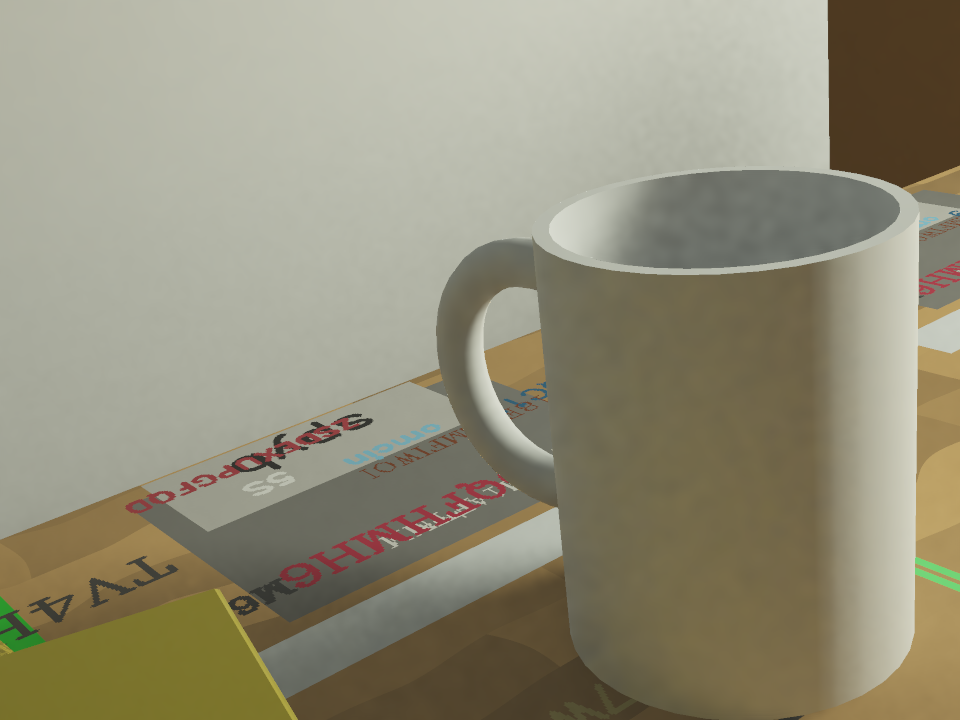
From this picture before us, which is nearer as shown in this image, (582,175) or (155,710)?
(155,710)

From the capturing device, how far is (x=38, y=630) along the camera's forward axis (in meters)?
0.29

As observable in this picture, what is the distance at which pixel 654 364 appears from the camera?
213 millimetres

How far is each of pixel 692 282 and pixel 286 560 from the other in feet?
0.45

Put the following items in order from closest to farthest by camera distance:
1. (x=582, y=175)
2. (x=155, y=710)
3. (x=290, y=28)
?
(x=155, y=710)
(x=290, y=28)
(x=582, y=175)

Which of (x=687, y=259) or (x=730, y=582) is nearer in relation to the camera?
(x=730, y=582)

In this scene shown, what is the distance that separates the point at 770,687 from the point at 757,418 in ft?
0.17

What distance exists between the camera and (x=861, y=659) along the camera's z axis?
234 millimetres

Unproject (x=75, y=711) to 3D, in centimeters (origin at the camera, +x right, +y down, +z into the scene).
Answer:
(-4.1, 3.6, 13.7)

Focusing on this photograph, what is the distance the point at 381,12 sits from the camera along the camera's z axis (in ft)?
1.91

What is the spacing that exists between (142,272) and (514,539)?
0.947 feet

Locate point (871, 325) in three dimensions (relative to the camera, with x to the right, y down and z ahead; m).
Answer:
(0.062, -0.005, 0.213)

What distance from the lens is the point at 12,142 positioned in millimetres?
497

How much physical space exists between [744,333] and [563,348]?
3.4cm

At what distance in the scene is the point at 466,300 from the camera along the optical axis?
0.28 metres

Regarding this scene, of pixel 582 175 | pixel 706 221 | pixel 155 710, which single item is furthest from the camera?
pixel 582 175

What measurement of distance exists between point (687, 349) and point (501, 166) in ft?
1.46

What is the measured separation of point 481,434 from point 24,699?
0.15 metres

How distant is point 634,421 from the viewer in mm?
219

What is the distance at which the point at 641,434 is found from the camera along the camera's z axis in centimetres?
22.0

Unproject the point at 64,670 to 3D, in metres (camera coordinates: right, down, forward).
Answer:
(-0.045, 0.033, 0.145)

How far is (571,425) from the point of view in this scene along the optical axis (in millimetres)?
233
